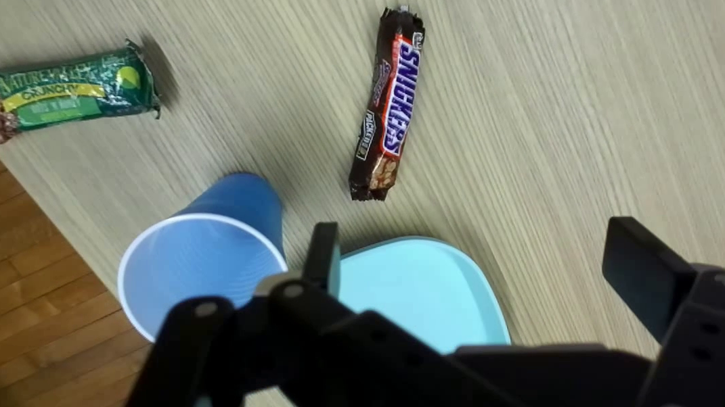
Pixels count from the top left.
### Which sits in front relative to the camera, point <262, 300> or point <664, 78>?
Should be point <262, 300>.

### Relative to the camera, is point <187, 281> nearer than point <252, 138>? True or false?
True

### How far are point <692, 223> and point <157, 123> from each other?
approx 42.7 cm

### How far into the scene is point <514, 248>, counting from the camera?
40.6 cm from the camera.

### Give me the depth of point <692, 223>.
Somewhere near 40.1 cm.

